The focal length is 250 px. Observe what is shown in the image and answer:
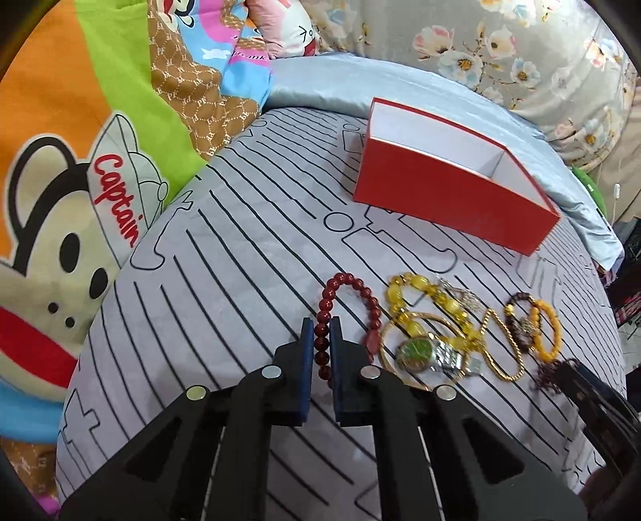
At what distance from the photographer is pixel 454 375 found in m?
0.134

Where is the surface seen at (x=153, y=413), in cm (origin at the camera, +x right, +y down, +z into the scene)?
(-9.6, 8.8, 9.6)

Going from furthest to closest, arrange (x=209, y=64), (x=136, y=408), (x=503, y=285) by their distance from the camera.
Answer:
(x=209, y=64), (x=503, y=285), (x=136, y=408)

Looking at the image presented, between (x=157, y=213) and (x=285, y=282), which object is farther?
(x=157, y=213)

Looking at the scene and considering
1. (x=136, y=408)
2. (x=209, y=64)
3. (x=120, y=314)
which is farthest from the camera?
(x=209, y=64)

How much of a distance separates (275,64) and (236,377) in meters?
0.763

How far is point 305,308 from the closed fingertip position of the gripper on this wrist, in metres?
0.026

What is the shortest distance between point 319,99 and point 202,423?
0.448 m

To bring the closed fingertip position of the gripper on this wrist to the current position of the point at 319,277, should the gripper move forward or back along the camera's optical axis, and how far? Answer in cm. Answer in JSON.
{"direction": "forward", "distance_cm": 3.9}

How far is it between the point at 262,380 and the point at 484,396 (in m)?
0.155

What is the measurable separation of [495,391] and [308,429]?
134mm

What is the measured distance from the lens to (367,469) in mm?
96

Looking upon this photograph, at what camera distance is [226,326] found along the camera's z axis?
0.139 metres

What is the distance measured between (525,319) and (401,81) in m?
0.761

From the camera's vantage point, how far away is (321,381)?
0.128 meters

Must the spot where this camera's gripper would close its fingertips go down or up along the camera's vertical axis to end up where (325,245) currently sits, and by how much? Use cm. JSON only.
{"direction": "up", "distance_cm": 4.6}

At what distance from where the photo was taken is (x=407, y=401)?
2.25 inches

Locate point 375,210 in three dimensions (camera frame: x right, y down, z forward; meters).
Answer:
(0.051, -0.046, 0.223)

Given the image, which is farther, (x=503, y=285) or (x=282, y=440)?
(x=503, y=285)

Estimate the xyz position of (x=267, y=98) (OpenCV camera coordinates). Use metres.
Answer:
(-0.095, -0.288, 0.365)

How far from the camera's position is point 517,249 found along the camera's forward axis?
0.699 feet

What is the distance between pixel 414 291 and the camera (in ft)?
0.566

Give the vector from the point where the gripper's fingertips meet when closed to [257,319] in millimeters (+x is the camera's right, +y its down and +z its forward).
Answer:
(-39, 1, 15)

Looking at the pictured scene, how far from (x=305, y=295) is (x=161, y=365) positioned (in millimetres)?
104

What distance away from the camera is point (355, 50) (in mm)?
811

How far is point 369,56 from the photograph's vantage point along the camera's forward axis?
82.4 cm
